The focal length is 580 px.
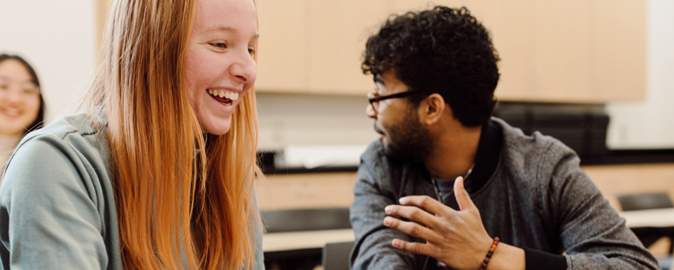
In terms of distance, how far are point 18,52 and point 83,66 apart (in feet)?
1.23

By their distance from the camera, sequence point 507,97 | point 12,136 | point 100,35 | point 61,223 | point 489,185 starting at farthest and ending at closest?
point 507,97
point 100,35
point 12,136
point 489,185
point 61,223

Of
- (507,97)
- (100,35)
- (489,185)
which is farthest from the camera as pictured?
(507,97)

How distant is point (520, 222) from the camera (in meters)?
1.27

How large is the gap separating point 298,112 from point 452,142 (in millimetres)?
3114

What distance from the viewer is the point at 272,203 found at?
3.54 metres

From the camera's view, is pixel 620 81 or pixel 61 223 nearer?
pixel 61 223

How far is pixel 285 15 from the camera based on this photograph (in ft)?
13.0

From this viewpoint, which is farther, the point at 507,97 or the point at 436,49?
the point at 507,97

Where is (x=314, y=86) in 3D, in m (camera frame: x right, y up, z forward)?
(-0.16, 0.34, 4.07)

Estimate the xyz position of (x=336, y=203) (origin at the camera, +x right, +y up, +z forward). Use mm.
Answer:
(-2, -446, 3751)

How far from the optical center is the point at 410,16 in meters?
1.41

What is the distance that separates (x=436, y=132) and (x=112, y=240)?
79 centimetres

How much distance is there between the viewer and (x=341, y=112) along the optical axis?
4.59 m

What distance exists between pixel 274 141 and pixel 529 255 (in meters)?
3.40

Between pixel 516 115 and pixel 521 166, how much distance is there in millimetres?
3493

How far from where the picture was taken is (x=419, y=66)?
4.36 ft

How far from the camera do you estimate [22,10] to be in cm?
351

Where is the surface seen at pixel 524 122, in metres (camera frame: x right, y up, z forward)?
(1.47, 0.10, 4.57)

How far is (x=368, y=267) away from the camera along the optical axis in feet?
3.90

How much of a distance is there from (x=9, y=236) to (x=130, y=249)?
0.53 feet

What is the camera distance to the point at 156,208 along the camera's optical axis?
2.76ft

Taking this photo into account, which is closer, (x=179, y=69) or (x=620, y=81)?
(x=179, y=69)
